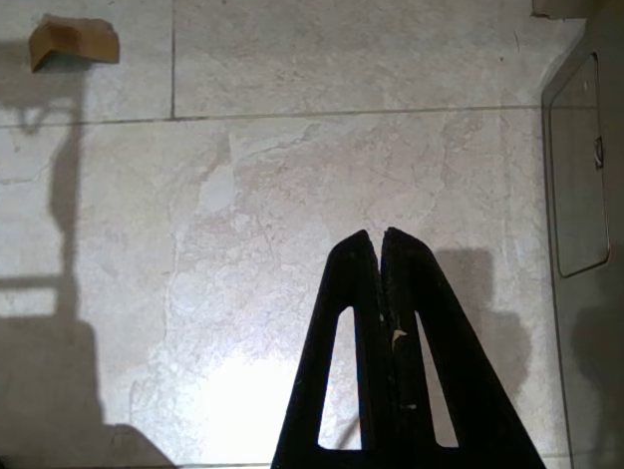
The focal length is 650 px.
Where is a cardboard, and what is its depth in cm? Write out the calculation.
Position in the image: (80, 39)
Opposite edges: (29, 45), (115, 35)
Span in the image = sqrt((115 - 29)^2 + (45 - 35)^2) = 87 px
Actual span: about 8.1 cm
Distance = focal length * actual span / span in the image = 650 * 8.1 / 87 = 60.5 cm
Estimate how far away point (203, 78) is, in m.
0.638
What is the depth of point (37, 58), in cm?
62.3
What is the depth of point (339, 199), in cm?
62.0
